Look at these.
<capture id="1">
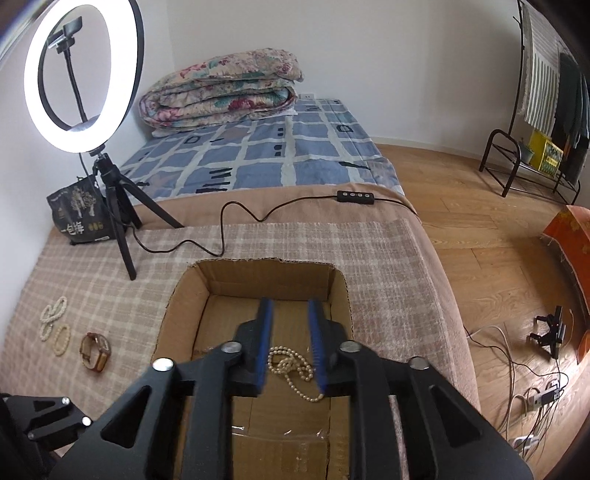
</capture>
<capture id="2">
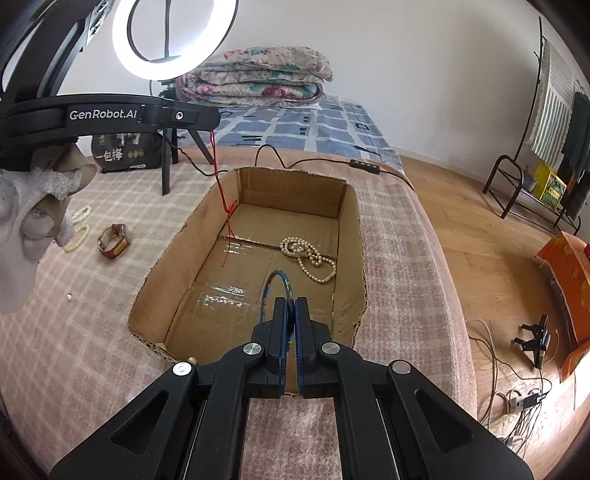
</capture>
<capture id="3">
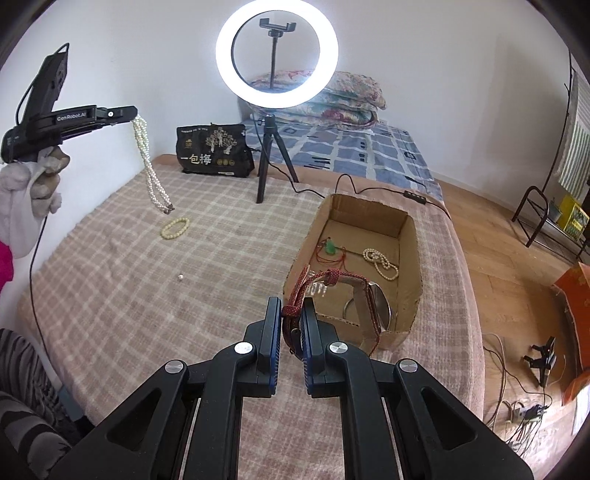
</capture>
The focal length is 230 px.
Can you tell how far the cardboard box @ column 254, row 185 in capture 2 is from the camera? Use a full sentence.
The estimated depth of the cardboard box @ column 254, row 185 in capture 2 from the camera is 31.9 cm.
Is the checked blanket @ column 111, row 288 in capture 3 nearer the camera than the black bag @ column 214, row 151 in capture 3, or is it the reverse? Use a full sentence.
Of the checked blanket @ column 111, row 288 in capture 3 and the black bag @ column 214, row 151 in capture 3, the lower depth value goes to the checked blanket.
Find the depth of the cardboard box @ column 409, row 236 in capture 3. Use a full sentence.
The z-distance from the camera to the cardboard box @ column 409, row 236 in capture 3 is 36.4 cm.
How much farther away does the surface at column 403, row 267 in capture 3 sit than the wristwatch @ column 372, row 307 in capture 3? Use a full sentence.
Subtracting the depth of the wristwatch @ column 372, row 307 in capture 3 from that of the surface at column 403, row 267 in capture 3 gives 23.3 cm.
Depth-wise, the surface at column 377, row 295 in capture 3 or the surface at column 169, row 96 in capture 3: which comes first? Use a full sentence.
Out of the surface at column 377, row 295 in capture 3 and the surface at column 169, row 96 in capture 3, closest to the camera is the surface at column 377, row 295 in capture 3.
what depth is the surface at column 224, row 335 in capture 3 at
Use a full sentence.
The picture puts the surface at column 224, row 335 in capture 3 at a depth of 28.1 cm.
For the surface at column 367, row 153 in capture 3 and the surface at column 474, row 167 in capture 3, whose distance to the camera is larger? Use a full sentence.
Of the surface at column 367, row 153 in capture 3 and the surface at column 474, row 167 in capture 3, the one farther from the camera is the surface at column 474, row 167 in capture 3.
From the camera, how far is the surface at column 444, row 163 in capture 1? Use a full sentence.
The camera sees the surface at column 444, row 163 in capture 1 at a depth of 119.0 cm.
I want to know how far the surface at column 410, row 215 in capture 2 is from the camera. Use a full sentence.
The surface at column 410, row 215 in capture 2 appears at a camera distance of 34.3 cm.
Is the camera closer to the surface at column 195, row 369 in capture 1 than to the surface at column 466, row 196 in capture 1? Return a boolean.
true
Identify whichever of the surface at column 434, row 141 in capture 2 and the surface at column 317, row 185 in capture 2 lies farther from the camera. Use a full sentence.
Between the surface at column 317, row 185 in capture 2 and the surface at column 434, row 141 in capture 2, the one that lies farther from the camera is the surface at column 434, row 141 in capture 2.
